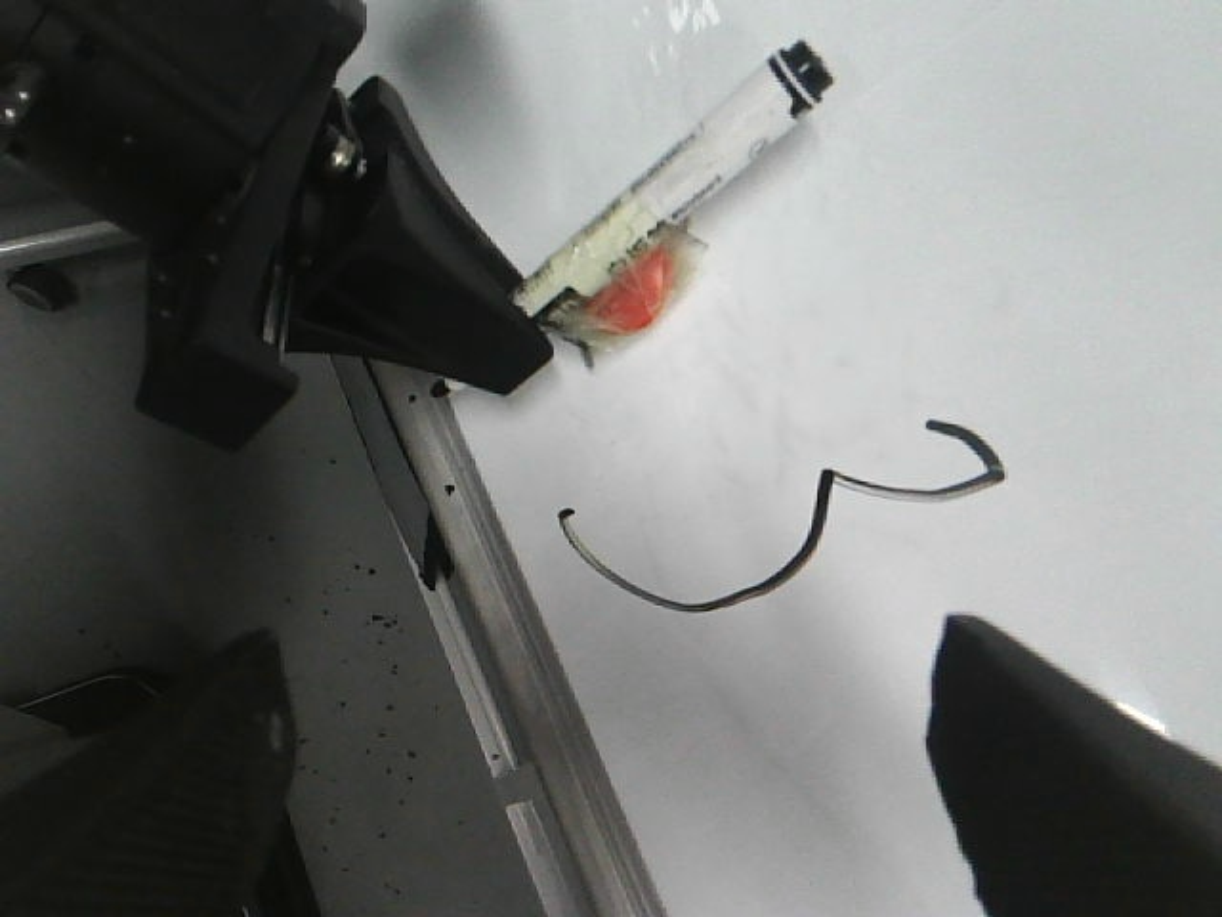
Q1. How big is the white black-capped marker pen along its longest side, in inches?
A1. 3.7

